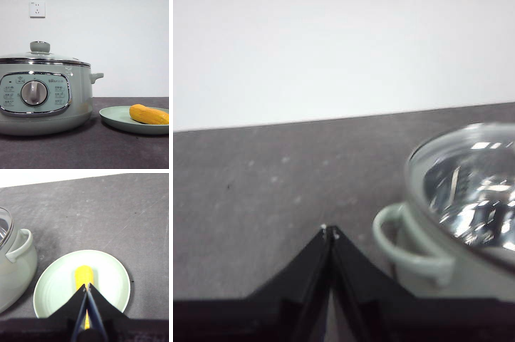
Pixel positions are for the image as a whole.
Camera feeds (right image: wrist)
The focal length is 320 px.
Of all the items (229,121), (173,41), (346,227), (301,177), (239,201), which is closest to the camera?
(346,227)

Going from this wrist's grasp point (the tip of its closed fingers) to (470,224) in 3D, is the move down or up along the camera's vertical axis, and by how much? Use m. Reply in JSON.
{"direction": "down", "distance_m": 0.034}

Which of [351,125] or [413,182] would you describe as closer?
[413,182]

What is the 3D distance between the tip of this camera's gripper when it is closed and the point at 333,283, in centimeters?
2.4

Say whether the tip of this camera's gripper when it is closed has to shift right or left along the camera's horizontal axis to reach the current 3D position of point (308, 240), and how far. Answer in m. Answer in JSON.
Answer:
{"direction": "left", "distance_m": 0.042}

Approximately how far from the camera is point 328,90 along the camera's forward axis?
0.775 metres

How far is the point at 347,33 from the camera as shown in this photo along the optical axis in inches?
28.31

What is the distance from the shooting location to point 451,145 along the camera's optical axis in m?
0.355

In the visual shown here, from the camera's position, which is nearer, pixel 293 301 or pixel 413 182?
pixel 293 301

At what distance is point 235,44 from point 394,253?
2.073 ft

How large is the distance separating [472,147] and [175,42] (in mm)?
635

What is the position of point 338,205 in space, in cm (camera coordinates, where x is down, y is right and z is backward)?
(5.3, -0.8, -49.0)

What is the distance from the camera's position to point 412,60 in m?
0.772

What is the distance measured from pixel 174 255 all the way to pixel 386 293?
16.17 inches

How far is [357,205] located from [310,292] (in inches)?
16.11

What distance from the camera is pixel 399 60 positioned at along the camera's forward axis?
767 mm

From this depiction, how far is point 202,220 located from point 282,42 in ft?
1.419

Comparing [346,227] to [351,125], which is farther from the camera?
[351,125]

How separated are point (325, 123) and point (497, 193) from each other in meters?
0.482

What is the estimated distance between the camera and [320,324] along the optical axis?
0.102 m

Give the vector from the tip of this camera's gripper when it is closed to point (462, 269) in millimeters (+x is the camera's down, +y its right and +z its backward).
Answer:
(39, 85, -88)

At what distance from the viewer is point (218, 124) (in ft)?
2.540

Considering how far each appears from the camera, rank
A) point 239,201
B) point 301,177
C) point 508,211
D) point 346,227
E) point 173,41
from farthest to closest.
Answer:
1. point 173,41
2. point 301,177
3. point 239,201
4. point 346,227
5. point 508,211

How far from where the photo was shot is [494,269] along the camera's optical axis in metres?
0.202

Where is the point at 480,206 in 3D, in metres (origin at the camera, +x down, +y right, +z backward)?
(0.040, 0.155, -0.378)

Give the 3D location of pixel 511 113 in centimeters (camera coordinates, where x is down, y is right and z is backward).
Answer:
(-13.6, 39.2, -77.9)

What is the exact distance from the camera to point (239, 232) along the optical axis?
0.445m
